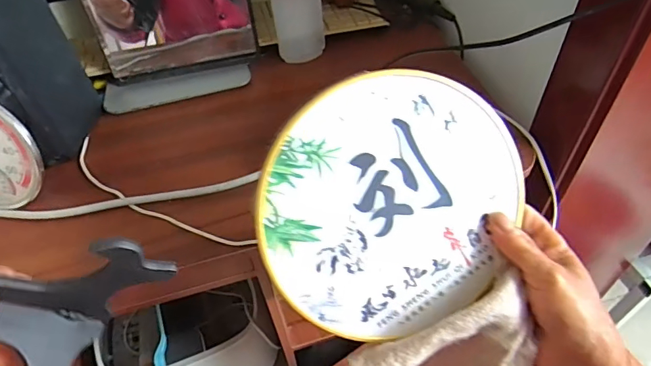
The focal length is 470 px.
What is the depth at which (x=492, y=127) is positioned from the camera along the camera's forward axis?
33.7 cm

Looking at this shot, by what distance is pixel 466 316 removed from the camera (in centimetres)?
32.3

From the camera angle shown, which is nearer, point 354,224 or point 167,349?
point 354,224

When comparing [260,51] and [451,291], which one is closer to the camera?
[451,291]

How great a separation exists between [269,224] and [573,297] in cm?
21.4

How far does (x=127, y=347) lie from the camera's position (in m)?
0.995

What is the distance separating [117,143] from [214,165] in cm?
11.0

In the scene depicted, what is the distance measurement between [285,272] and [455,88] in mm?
174

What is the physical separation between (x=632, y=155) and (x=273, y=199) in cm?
69.2

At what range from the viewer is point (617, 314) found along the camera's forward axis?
0.881 metres

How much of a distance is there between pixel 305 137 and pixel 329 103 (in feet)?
0.090

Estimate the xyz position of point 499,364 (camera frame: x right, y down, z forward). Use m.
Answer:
(0.125, 0.130, 0.336)

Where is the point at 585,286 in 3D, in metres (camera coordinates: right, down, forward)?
(0.182, 0.072, 0.328)

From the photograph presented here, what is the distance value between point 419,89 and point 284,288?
0.166 metres

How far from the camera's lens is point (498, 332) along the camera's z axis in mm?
335

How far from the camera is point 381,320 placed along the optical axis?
347 mm

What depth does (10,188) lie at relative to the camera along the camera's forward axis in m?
0.456

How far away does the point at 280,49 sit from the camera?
59.8cm

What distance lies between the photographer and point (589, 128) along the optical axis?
17.39 inches

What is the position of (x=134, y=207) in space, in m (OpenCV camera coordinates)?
(-0.187, 0.024, 0.459)

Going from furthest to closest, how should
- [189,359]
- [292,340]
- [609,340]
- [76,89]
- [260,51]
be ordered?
1. [189,359]
2. [292,340]
3. [260,51]
4. [76,89]
5. [609,340]

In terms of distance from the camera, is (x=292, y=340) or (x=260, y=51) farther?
(x=292, y=340)

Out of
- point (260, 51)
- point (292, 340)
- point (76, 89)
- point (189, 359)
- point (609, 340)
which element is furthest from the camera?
point (189, 359)
